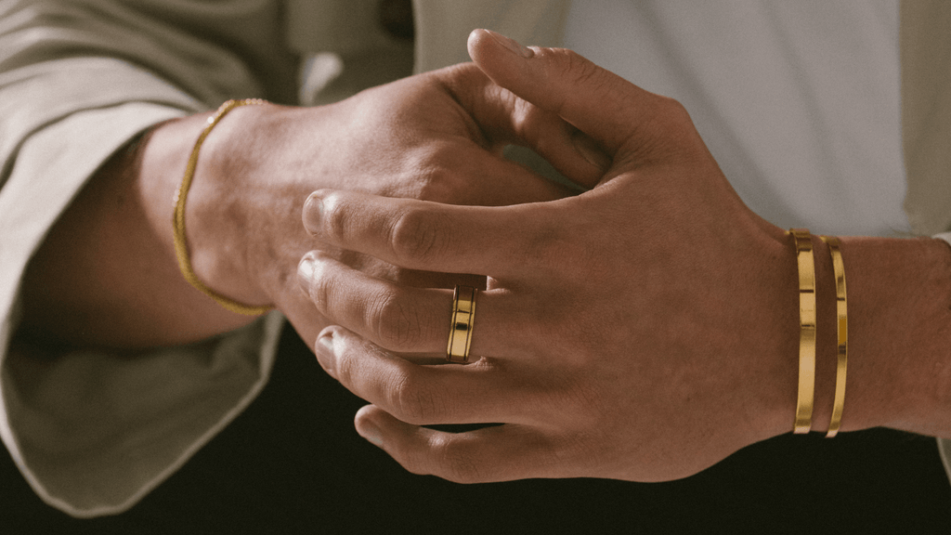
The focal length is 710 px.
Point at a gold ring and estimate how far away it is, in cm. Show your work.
Pixel: (462, 325)
Endpoints: (457, 363), (466, 287)
Size in the image = sqrt((466 - 457)^2 + (363 - 287)^2) = 77 px
Real size ≈ 2.2 cm
Distance from the camera = focal length * real size / size in the image = 710 * 2.2 / 77 = 20.3 cm
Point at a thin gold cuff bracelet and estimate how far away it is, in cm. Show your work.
Pixel: (804, 330)
Endpoints: (804, 228), (804, 432)
Size in the image = 432 - 228 = 204 px
Real size ≈ 6.2 cm
Distance from the camera = focal length * real size / size in the image = 710 * 6.2 / 204 = 21.6 cm
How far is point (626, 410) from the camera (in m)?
0.213
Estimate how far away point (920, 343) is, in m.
0.225
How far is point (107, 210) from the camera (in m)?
0.293
